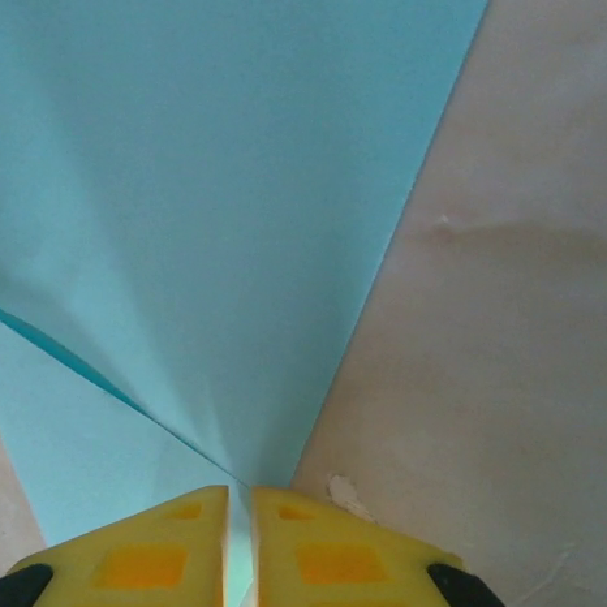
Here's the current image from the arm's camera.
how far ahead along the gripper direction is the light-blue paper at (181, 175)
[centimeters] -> Roughly 2.0 cm.
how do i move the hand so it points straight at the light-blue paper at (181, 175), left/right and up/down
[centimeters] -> Jog 1.0 cm left and 5.6 cm up.
